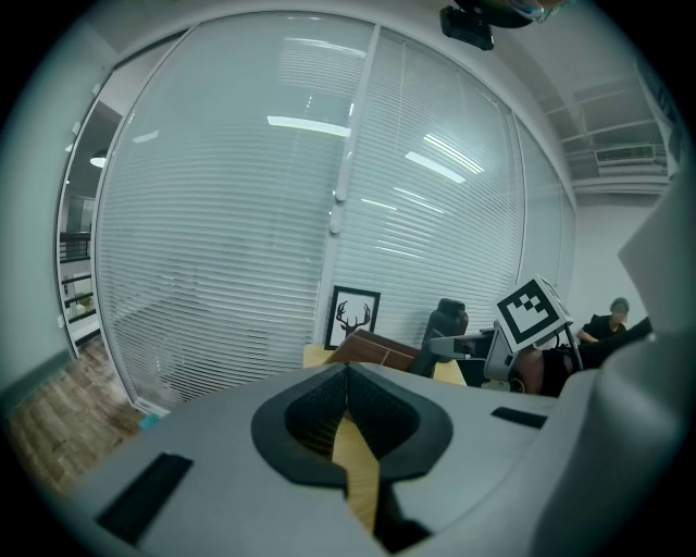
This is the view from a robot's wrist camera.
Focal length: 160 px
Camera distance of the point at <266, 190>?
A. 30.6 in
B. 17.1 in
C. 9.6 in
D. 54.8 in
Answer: B
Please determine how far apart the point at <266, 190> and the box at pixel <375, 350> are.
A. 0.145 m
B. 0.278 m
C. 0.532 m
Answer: C
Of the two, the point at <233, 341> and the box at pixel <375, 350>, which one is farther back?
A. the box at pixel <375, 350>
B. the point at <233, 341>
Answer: B
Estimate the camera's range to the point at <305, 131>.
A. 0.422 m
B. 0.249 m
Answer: A
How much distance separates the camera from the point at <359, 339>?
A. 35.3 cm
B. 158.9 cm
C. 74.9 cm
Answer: A
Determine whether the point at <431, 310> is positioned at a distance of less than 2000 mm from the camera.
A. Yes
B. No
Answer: A
